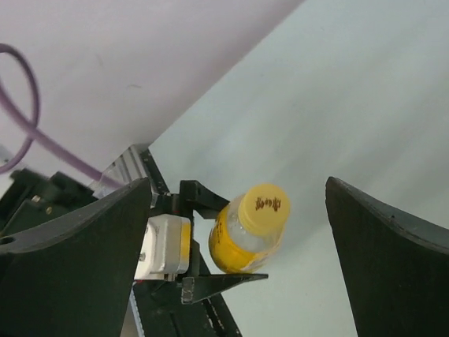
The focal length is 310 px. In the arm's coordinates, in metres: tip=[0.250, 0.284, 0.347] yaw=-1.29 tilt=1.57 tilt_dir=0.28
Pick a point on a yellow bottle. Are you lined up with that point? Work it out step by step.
Yellow bottle: pixel (246, 236)
Where the gripper would land, going straight down: (371, 312)
Error right in the picture: about -0.039 m
Error up in the picture: about 0.012 m
Picture right, in the arm's axes = (cos(yaw), sin(yaw)) = (cos(-1.29), sin(-1.29)) = (0.277, -0.961)
Picture up, in the arm's axes = (-sin(yaw), cos(yaw)) = (0.961, 0.277)
Move = error right * picture right + error up * picture up = -0.039 * (0.277, -0.961) + 0.012 * (0.961, 0.277) = (0.001, 0.041) m
Target = tip + move = (0.250, 0.284) + (0.001, 0.041) = (0.251, 0.325) m
Length of the move = sqrt(0.001^2 + 0.041^2) = 0.041 m
Lined up (within 0.02 m)? 0.041 >= 0.02, so no
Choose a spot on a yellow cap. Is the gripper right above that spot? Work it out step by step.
Yellow cap: pixel (265, 206)
Where the gripper would land, going straight down: (371, 312)
Error right in the picture: about -0.011 m
Error up in the picture: about 0.018 m
Picture right, in the arm's axes = (cos(yaw), sin(yaw)) = (cos(-1.29), sin(-1.29)) = (0.277, -0.961)
Picture up, in the arm's axes = (-sin(yaw), cos(yaw)) = (0.961, 0.277)
Move = error right * picture right + error up * picture up = -0.011 * (0.277, -0.961) + 0.018 * (0.961, 0.277) = (0.014, 0.016) m
Target = tip + move = (0.250, 0.284) + (0.014, 0.016) = (0.264, 0.300) m
Length of the move = sqrt(0.014^2 + 0.016^2) = 0.021 m
Lined up (within 0.02 m)? 0.021 >= 0.02, so no
